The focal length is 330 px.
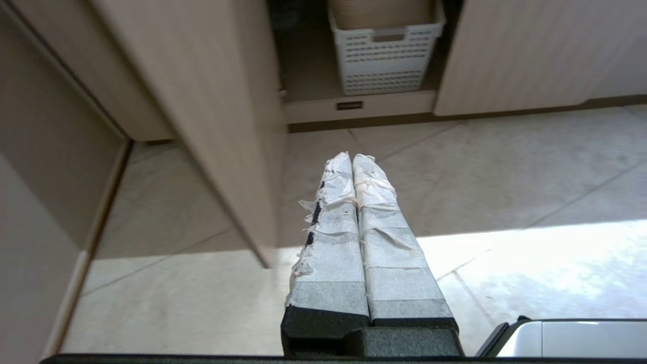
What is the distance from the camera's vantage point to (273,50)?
2.455 ft

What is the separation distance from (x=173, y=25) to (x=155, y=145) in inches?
30.20

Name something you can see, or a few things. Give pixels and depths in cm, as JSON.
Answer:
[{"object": "floor", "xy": [480, 166], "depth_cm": 85.7}]

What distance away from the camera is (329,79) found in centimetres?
95.5

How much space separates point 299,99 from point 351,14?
0.877 feet

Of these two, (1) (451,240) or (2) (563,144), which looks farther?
(2) (563,144)

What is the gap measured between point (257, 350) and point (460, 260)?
1.547 ft

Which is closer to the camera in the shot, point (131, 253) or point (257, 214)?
point (257, 214)

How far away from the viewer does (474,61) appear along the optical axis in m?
0.750

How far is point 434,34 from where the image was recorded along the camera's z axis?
755mm

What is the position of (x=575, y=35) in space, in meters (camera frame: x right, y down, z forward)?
(0.545, -0.328, 0.698)

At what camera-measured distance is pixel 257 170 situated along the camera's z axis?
23.18 inches

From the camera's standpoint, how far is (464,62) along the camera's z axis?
75.2cm

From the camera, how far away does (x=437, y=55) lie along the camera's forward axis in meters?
0.877

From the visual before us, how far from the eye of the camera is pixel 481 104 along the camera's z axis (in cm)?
86.7

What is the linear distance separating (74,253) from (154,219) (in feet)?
0.589

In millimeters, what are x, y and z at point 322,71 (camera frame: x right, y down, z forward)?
(1, -347, 979)

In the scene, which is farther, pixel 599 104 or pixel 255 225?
pixel 599 104
